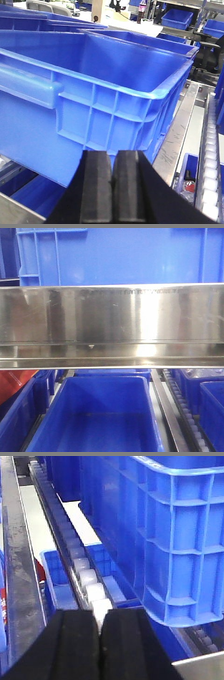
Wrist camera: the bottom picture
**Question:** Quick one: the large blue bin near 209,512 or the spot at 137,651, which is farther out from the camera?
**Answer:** the large blue bin near 209,512

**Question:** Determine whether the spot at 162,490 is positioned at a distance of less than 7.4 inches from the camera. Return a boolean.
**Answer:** false

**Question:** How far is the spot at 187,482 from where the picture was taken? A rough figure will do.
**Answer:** approximately 12 inches

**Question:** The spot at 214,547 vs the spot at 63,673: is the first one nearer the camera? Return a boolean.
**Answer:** false

